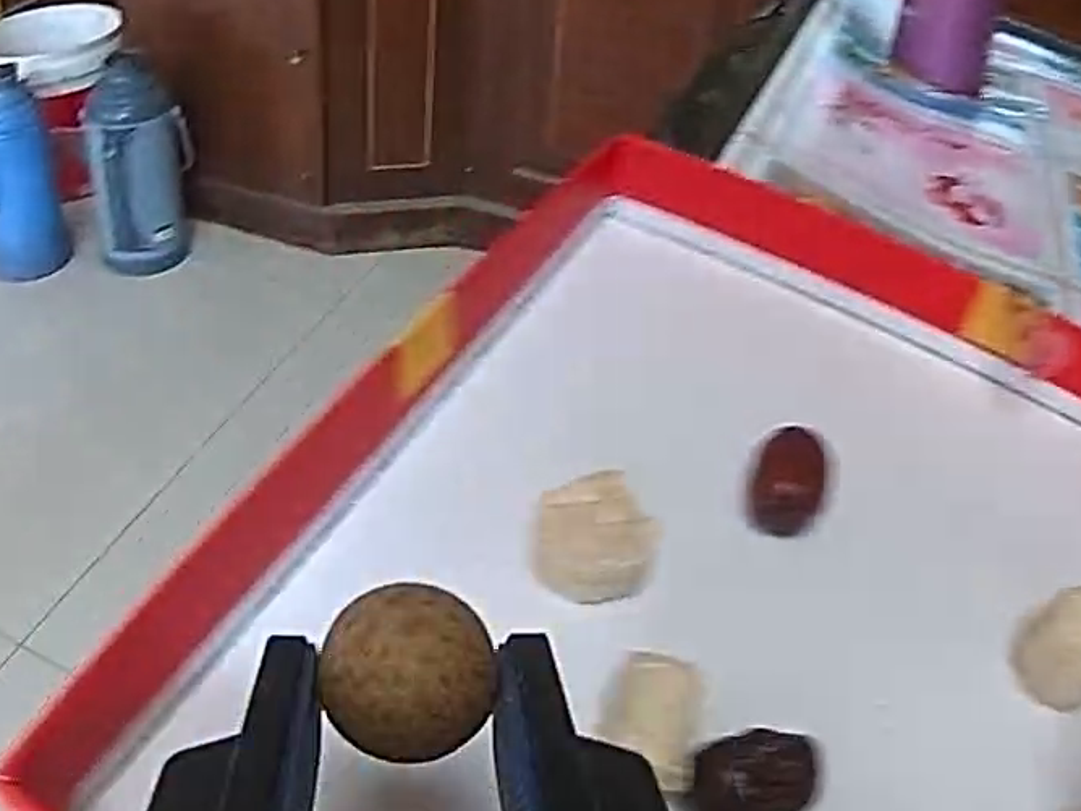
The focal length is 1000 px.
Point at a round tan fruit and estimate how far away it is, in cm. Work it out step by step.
Position in the image: (406, 696)
Endpoints: (407, 581), (407, 764)
Size in pixels = 764 − 581 = 183 px
True size ≈ 2.2 cm
Depth = focal length × true size / size in pixels = 1000 × 2.2 / 183 = 12.0 cm
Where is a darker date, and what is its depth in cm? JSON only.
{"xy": [754, 781], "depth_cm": 15.5}
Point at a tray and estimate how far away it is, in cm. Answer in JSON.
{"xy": [292, 512], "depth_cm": 19.7}
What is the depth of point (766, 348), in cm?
27.2
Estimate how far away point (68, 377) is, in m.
1.45
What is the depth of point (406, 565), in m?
0.20
